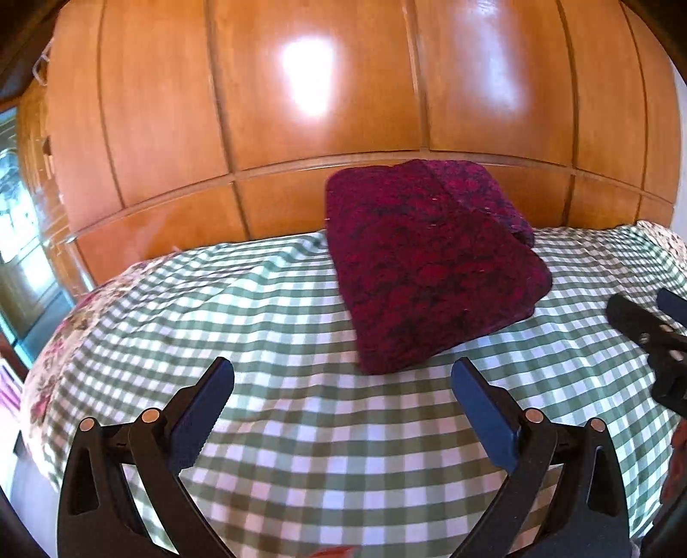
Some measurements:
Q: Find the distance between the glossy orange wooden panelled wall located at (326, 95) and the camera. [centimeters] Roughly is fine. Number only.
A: 44
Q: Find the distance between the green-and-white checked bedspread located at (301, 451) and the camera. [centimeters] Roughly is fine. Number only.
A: 19
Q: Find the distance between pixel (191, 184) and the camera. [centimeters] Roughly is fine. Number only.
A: 55
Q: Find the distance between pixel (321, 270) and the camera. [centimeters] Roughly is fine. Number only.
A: 45
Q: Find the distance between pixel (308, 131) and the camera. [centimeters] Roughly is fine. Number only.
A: 49
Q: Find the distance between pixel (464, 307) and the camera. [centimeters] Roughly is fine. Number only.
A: 22
